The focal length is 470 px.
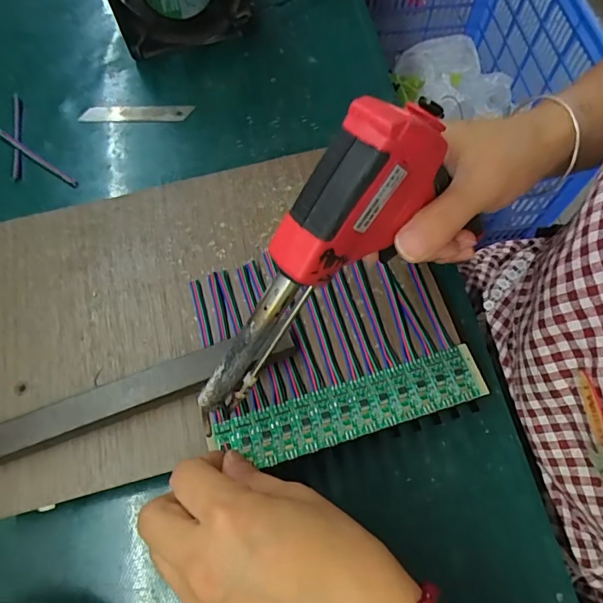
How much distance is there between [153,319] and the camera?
30.6 centimetres

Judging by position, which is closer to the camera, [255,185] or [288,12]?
[255,185]

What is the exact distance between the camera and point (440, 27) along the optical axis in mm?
1290

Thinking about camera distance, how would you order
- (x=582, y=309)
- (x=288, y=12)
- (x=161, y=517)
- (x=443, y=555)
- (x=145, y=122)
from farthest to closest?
1. (x=288, y=12)
2. (x=145, y=122)
3. (x=443, y=555)
4. (x=582, y=309)
5. (x=161, y=517)

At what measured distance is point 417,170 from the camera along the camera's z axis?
20.9 centimetres

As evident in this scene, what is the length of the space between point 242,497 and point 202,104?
349mm

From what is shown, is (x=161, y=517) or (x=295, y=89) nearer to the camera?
(x=161, y=517)

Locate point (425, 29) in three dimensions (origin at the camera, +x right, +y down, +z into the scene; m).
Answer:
(0.344, -0.759, 1.305)

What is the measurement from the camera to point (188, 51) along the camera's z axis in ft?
1.468

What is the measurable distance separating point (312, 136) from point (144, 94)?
0.166m

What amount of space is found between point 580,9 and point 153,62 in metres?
0.876

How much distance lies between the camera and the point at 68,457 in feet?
0.897

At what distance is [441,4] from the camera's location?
123.7 centimetres

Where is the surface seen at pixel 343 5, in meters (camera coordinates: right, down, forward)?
(0.043, -0.301, 0.477)

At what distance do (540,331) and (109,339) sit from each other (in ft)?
0.860

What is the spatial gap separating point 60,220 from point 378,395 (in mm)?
255

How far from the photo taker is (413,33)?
51.89 inches

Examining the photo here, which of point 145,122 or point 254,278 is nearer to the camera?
point 254,278

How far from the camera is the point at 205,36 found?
1.459ft

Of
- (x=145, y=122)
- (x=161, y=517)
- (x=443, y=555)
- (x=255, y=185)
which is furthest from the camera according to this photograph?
(x=145, y=122)

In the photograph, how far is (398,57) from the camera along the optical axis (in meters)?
1.356

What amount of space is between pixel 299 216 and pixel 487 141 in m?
0.108

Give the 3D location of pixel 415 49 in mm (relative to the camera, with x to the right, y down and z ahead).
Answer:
(322, -711, 1319)
